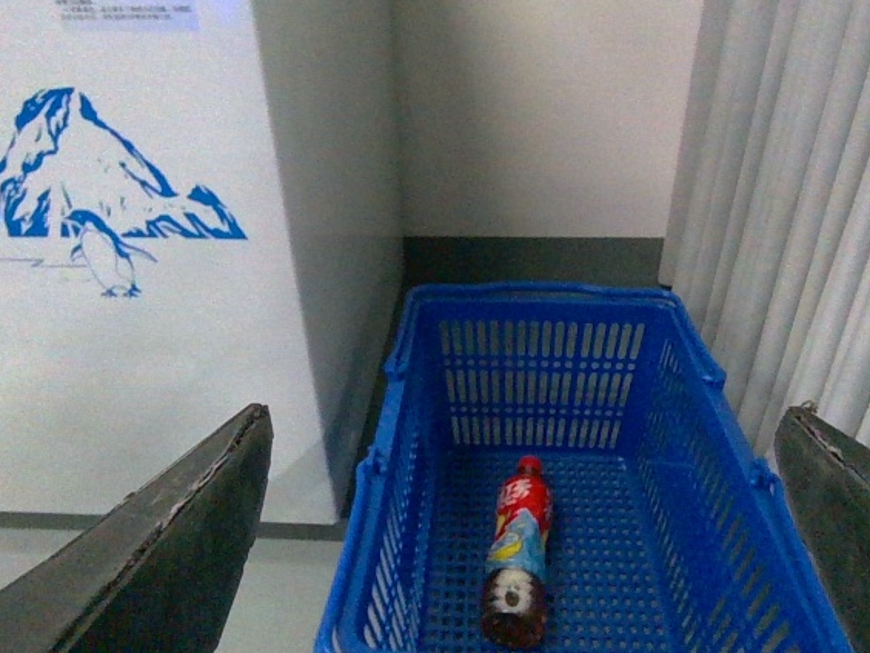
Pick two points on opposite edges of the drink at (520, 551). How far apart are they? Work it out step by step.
True size ≈ 5.6 cm
Opposite edges: (491, 550), (545, 553)
Size in pixels = √((545 - 491)² + (553 - 550)²) = 54 px
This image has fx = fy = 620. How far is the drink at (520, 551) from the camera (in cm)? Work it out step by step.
Depth = focal length · true size / size in pixels = 620 · 5.6 / 54 = 64.3 cm
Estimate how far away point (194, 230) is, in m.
0.46
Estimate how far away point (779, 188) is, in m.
0.65
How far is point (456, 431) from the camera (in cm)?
78.7
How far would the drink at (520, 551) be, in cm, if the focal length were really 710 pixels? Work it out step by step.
Depth = focal length · true size / size in pixels = 710 · 5.6 / 54 = 73.6 cm
